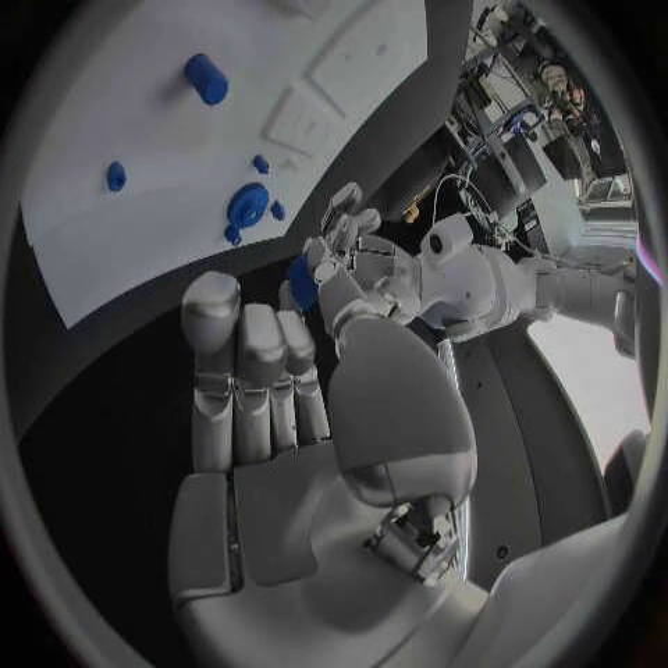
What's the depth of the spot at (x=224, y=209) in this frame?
Depth: 19.1 centimeters.

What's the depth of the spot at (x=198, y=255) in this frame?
Depth: 21.2 centimeters.

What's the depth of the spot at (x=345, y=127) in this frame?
Depth: 21.2 centimeters.

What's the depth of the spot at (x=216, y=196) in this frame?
Depth: 16.5 centimeters.

